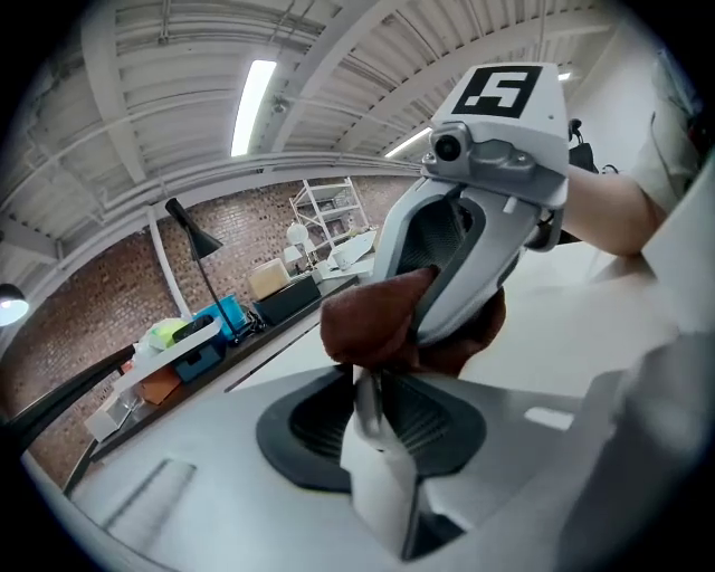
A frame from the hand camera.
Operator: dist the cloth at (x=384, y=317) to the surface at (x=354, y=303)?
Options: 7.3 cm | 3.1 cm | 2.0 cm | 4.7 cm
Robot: 2.0 cm
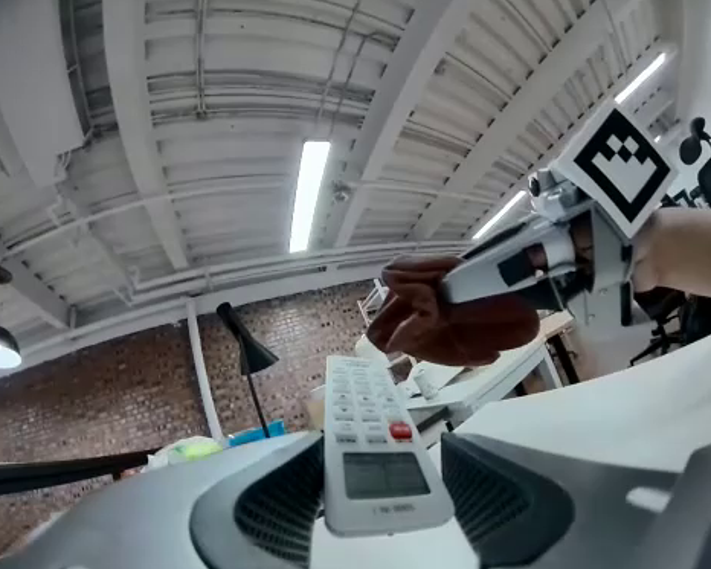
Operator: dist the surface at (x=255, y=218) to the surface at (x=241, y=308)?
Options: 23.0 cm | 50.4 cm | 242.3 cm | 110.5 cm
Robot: 110.5 cm
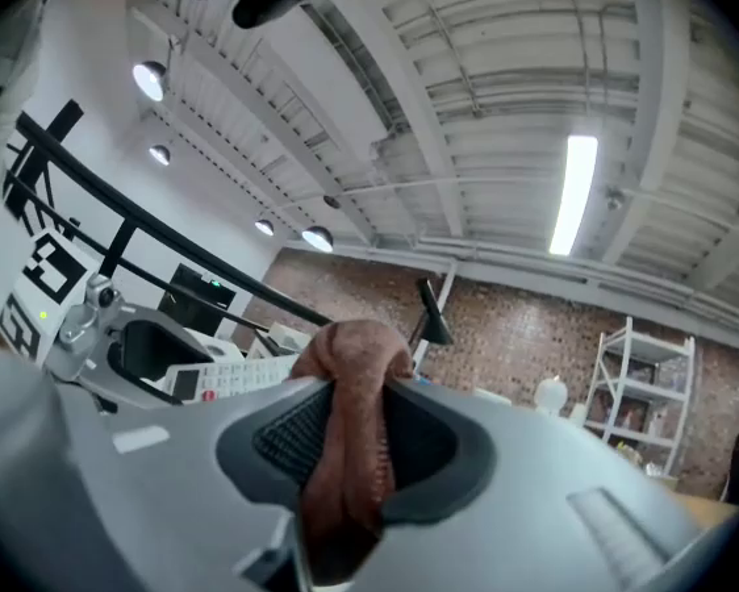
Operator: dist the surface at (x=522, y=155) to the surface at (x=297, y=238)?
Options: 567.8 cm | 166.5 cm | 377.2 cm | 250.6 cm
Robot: 567.8 cm
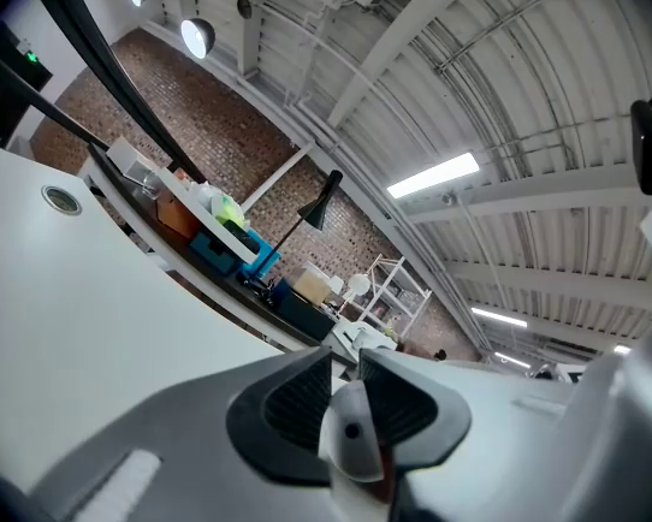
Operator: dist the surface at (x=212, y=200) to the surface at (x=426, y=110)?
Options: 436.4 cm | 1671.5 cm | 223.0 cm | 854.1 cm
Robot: 223.0 cm
